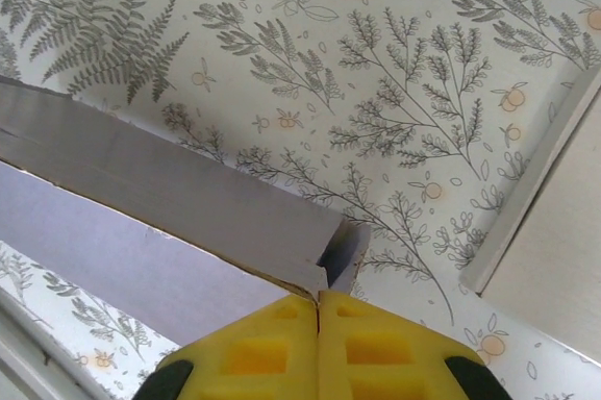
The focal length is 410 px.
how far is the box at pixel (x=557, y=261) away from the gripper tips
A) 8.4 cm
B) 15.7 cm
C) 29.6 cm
B)
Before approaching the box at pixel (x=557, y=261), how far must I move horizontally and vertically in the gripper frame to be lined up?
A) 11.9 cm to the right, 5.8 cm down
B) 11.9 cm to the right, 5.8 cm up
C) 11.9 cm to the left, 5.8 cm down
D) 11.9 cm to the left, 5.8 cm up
A)
